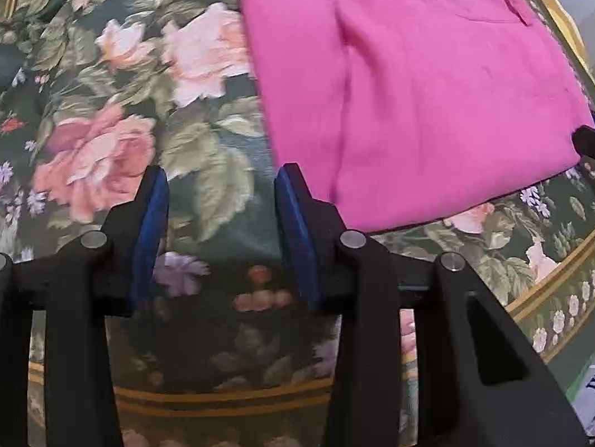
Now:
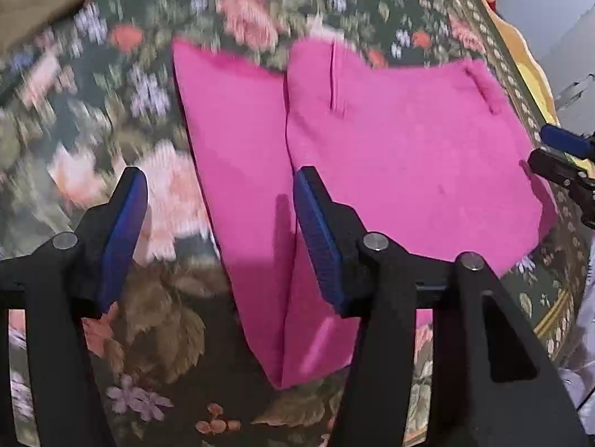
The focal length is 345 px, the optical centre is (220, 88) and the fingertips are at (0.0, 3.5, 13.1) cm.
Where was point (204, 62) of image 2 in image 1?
out of view
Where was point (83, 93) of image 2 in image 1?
out of view
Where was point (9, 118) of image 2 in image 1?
[56, 23]
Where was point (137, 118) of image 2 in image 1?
out of view
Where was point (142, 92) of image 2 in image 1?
out of view
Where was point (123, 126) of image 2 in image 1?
[174, 0]
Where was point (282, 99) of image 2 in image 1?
out of view
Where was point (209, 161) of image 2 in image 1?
[258, 16]
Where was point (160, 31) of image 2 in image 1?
out of view
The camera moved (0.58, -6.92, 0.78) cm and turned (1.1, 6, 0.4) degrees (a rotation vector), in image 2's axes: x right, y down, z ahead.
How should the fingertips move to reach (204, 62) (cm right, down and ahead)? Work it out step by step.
Same point in image 1: out of view, so can't triangulate
Depth ~ 19.1 cm
Right of the camera = (x - centre x) * depth / focal length = (204 - 220) * 19.1 / 345 = -0.9 cm
Down from the camera = (y - centre y) * depth / focal length = (62 - 88) * 19.1 / 345 = -1.4 cm
From the fingertips = (right, down, depth) - fingertips = (-0.9, -1.4, 19.1) - (0.0, 3.5, 13.1) = (-0.9, -4.9, 6.0) cm
Between the fingers? no
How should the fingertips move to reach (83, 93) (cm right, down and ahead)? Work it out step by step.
Same point in image 1: out of view, so can't triangulate
Depth ~ 19.8 cm
Right of the camera ~ -8.4 cm
Down from the camera ~ 0.3 cm
From the fingertips = (right, down, depth) - fingertips = (-8.4, 0.3, 19.8) - (0.0, 3.5, 13.1) = (-8.4, -3.2, 6.7) cm
Between the fingers? no
